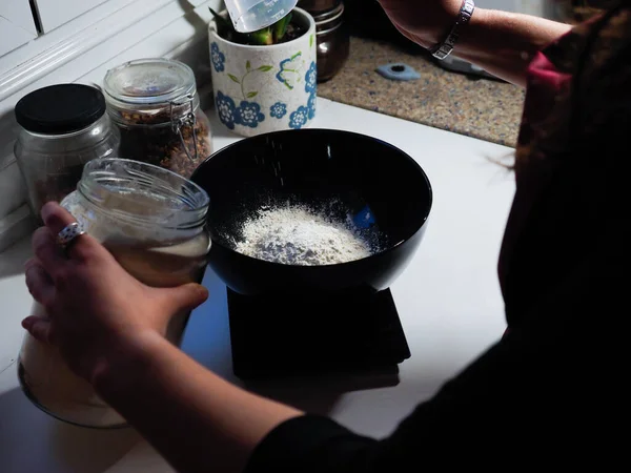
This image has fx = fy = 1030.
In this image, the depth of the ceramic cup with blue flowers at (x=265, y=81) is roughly 125.7 cm.
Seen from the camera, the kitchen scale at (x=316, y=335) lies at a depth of 97.3 cm.
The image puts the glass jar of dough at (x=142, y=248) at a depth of 87.3 cm.
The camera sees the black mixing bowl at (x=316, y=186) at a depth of 111.8 cm.
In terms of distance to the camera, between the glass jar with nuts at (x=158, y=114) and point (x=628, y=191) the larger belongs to the glass jar with nuts at (x=158, y=114).
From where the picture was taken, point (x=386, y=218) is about 108.8 cm away.
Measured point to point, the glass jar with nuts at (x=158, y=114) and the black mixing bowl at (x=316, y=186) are 19.2 cm apart.
